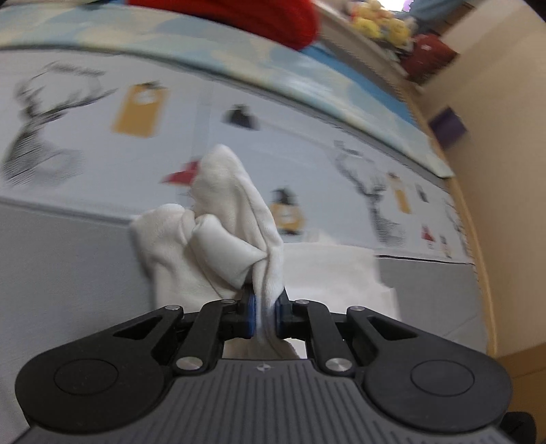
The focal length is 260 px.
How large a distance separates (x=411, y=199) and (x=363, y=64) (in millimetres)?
854

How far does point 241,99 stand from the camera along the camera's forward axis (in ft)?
1.405

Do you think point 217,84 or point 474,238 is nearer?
point 217,84

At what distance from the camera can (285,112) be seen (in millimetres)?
476

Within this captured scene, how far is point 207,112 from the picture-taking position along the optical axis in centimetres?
37.3

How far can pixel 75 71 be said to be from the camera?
26.8cm

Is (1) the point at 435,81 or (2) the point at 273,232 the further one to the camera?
(1) the point at 435,81

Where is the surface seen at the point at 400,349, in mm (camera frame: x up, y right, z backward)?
(-35, 40, -62)

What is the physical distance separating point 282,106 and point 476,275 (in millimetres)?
974

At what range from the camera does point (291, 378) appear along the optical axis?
0.183ft

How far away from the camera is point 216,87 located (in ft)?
1.344

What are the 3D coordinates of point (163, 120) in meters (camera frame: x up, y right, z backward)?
(0.159, -0.149, -0.324)

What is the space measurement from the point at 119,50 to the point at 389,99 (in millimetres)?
1066

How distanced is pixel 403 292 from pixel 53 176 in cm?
59.8

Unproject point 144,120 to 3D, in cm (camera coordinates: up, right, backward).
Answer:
(15.5, -17.3, -30.7)

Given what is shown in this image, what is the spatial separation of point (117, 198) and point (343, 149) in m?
0.457

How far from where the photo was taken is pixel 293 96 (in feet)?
1.642

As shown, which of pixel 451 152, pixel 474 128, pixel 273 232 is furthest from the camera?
pixel 451 152

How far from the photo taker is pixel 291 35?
55.8 centimetres

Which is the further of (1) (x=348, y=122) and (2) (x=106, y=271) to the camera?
(1) (x=348, y=122)

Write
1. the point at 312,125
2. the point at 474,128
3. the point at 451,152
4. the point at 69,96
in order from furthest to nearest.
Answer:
the point at 451,152 → the point at 474,128 → the point at 312,125 → the point at 69,96

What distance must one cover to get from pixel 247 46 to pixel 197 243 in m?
0.585

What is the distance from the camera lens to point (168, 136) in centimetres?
31.8
